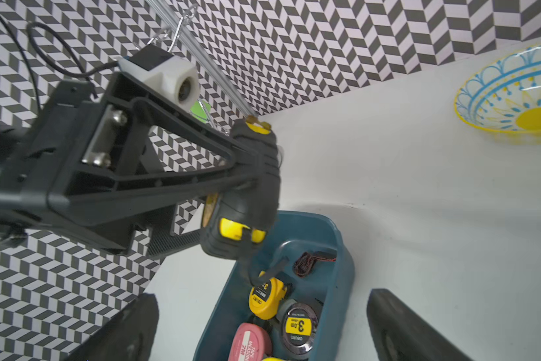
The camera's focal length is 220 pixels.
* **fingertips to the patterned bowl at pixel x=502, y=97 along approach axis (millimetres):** 205
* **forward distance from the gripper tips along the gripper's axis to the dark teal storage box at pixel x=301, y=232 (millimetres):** 197
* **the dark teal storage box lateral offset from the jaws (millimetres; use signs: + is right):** 81
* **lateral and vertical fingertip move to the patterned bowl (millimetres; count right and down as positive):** (296, -47)
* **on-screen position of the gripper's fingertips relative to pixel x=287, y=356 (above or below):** above
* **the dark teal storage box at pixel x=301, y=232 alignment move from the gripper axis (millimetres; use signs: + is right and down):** (81, 137)
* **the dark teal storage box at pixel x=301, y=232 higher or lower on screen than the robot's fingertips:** higher
